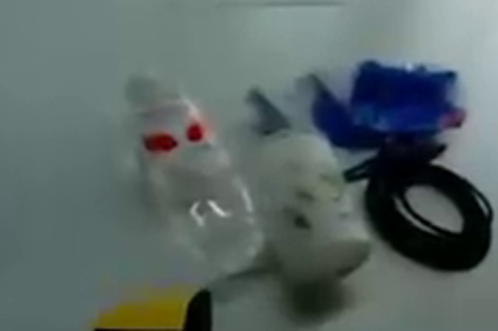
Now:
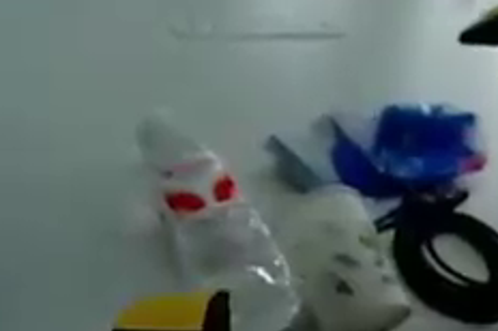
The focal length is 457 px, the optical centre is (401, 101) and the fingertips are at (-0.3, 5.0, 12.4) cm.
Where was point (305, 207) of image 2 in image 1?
[269, 146]
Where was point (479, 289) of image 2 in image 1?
[452, 239]
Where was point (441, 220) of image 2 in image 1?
[416, 172]
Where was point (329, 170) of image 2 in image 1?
[308, 123]
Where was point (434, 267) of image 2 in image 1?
[406, 217]
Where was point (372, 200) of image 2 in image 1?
[346, 151]
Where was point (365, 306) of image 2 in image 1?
[325, 243]
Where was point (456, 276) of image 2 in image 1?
[428, 226]
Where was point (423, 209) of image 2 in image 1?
[399, 161]
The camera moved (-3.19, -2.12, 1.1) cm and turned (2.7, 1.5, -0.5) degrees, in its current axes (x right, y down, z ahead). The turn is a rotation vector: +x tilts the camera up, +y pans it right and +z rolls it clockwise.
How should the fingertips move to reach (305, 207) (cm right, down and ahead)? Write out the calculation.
Same point in image 1: (269, 146)
Lens distortion: small
Corrected for the turn = (269, 146) rotated by (-2.7, -1.5, 0.5) degrees = (255, 167)
Disparity in x = 255 - 305 = -50 px
Pixels from centre = 255 - 401 = -146 px
Depth = (focal length * move right - pixels from centre * move ahead) / disparity = (457 * (-3.19) - (-146) * 1.1) / (-50) = (-1457.83 - (-160.6)) / (-50) = -1297.23 / (-50) = 25.9 cm
Right of the camera: about -5.7 cm
Down from the camera: about 6.2 cm
From the fingertips = (right, down, depth) - fingertips = (-5.7, 6.2, 25.9) - (-0.3, 5.0, 12.4) = (-5.4, 1.2, 13.5) cm
Is that point where the fingertips would close? no
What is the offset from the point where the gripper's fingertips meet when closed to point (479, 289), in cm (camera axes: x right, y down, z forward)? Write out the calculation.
Same point in image 1: (452, 239)
Lens distortion: too large to triangulate
Depth by eye: about 31.7 cm
Right of the camera: about 5.8 cm
Down from the camera: about 14.0 cm
From the fingertips = (right, down, depth) - fingertips = (5.8, 14.0, 31.7) - (-0.3, 5.0, 12.4) = (6.1, 9.0, 19.3) cm
Is that point where the fingertips would close? no
